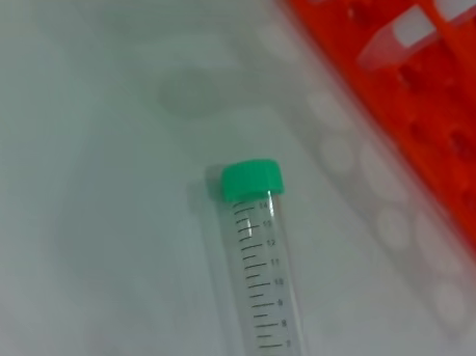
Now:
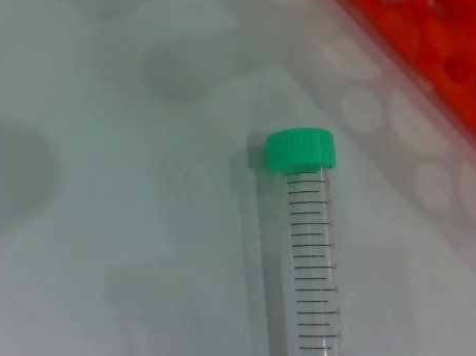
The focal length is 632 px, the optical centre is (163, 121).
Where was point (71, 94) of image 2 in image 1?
[97, 99]
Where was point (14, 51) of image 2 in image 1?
[55, 56]
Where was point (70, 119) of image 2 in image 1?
[94, 120]
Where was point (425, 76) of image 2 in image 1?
[392, 135]
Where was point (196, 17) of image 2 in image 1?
[207, 55]
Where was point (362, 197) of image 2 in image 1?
[333, 228]
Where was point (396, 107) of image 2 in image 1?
[366, 158]
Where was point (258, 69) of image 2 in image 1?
[254, 106]
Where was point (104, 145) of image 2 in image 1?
[120, 146]
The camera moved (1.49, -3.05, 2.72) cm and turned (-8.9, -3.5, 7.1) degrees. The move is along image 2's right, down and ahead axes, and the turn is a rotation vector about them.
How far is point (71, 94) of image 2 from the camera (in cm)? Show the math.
Same point in image 1: (97, 99)
Lens distortion: small
With the camera's turn undone = (97, 99) rotated by (8.9, 3.5, -7.1) degrees = (127, 6)
Shift in y = 6 - 94 = -88 px
Pixels from centre = 6 - 121 = -115 px
Depth = (focal length · move down - pixels from centre · move ahead) / shift = (632 · (-3.05) - (-115) · 2.72) / (-88) = (-1927.6 - (-312.8)) / (-88) = -1614.8 / (-88) = 18.3 cm
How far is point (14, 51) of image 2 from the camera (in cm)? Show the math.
Same point in image 1: (55, 56)
Lens distortion: small
With the camera's turn undone = (55, 56) rotated by (8.9, 3.5, -7.1) degrees = (79, -32)
Shift in y = -32 - 51 = -83 px
Pixels from centre = -32 - 121 = -153 px
Depth = (focal length · move down - pixels from centre · move ahead) / shift = (632 · (-3.05) - (-153) · 2.72) / (-83) = (-1927.6 - (-416.16)) / (-83) = -1511.44 / (-83) = 18.2 cm
